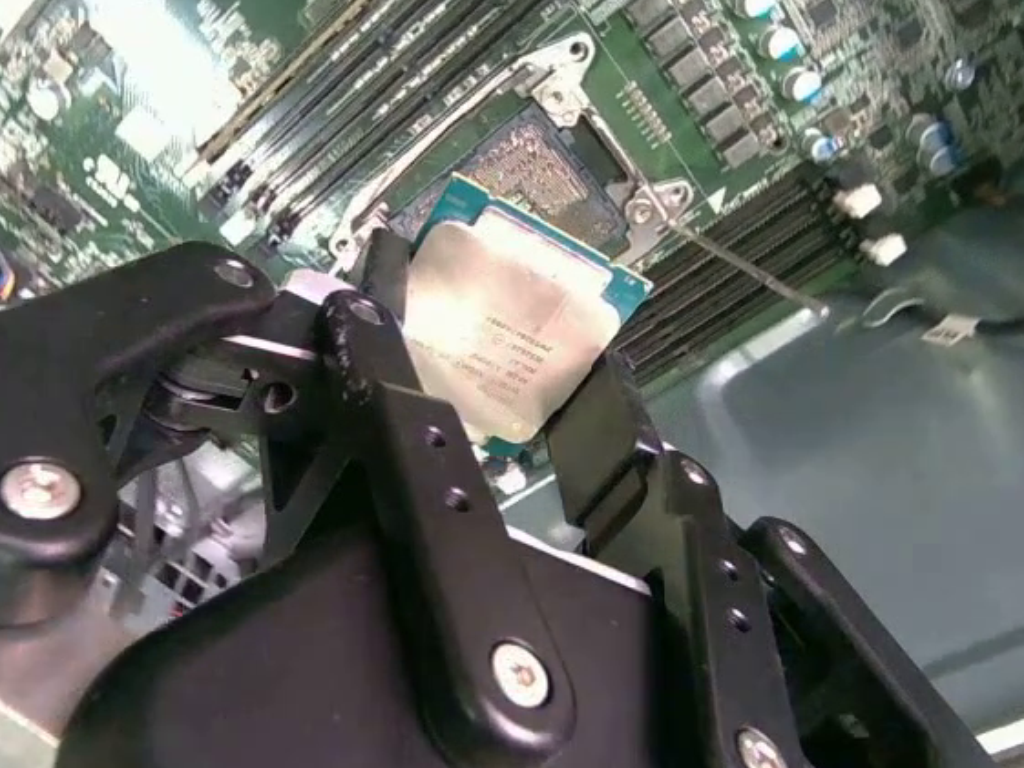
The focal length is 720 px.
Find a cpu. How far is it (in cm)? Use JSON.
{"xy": [513, 329], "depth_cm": 14.2}
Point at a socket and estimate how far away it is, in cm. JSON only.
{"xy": [546, 159], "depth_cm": 22.2}
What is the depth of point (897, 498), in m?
0.184
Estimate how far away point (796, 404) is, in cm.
22.9
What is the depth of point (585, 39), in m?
0.205
